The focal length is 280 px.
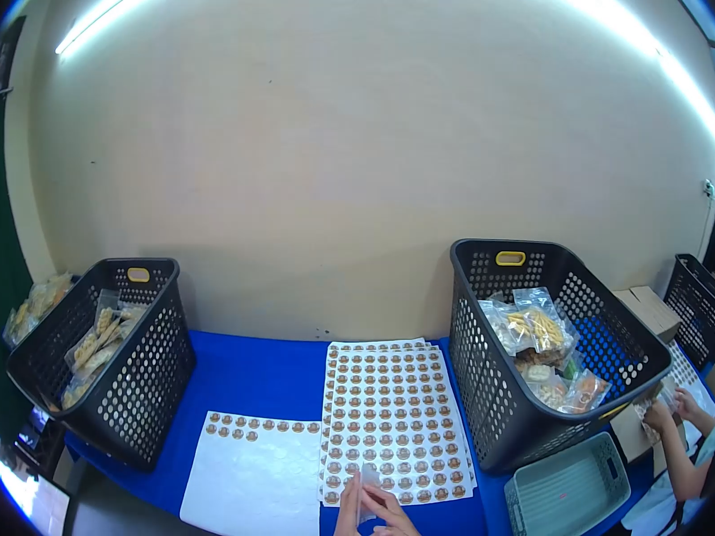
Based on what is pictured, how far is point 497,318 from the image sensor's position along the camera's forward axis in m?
0.674

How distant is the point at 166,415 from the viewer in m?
0.497

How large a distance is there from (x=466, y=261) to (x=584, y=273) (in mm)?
373

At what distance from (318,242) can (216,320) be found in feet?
1.524

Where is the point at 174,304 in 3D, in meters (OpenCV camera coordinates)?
(-0.472, 0.097, 0.588)

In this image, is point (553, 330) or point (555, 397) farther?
point (553, 330)

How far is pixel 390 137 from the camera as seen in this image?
608mm

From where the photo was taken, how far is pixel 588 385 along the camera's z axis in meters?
0.439

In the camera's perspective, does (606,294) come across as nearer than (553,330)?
Yes

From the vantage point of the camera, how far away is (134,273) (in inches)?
25.00

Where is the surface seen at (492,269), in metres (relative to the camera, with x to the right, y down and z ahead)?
(0.380, 0.006, 0.712)

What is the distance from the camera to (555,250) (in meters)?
0.654

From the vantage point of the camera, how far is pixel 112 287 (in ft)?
2.118

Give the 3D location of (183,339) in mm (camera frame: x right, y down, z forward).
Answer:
(-487, 203, 639)

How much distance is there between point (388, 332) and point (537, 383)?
0.473m

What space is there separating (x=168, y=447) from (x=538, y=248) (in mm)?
1172

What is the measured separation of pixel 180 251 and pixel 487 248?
0.897 meters

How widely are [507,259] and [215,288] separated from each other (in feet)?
2.876

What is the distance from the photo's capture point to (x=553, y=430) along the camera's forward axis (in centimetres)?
27.2

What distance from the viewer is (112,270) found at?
64.1 centimetres
